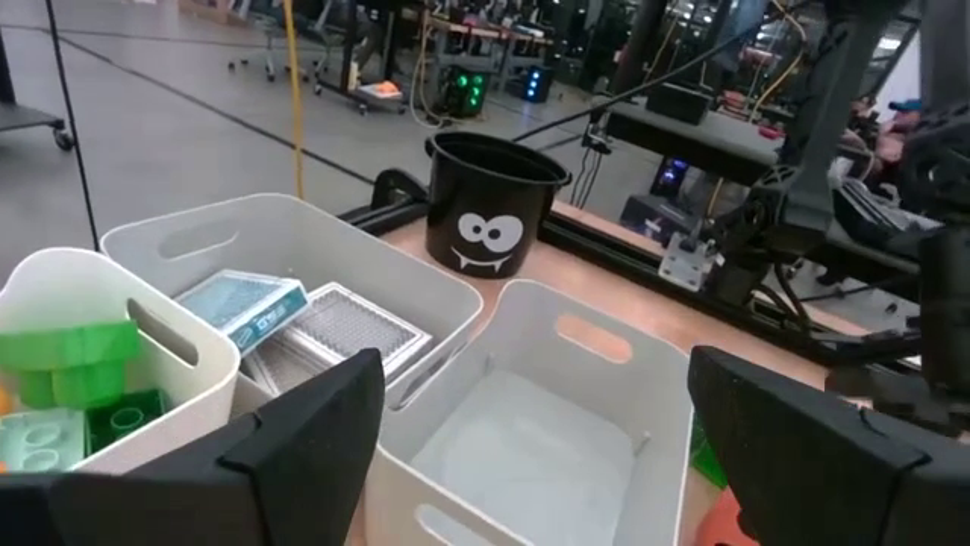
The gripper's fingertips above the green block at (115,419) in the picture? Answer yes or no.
yes
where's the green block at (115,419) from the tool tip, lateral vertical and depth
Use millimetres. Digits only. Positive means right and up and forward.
[-194, -91, 103]
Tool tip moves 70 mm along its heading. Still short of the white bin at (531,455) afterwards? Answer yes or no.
yes
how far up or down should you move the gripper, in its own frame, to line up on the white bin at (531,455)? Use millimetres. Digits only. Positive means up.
-163
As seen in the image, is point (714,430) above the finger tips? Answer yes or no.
no
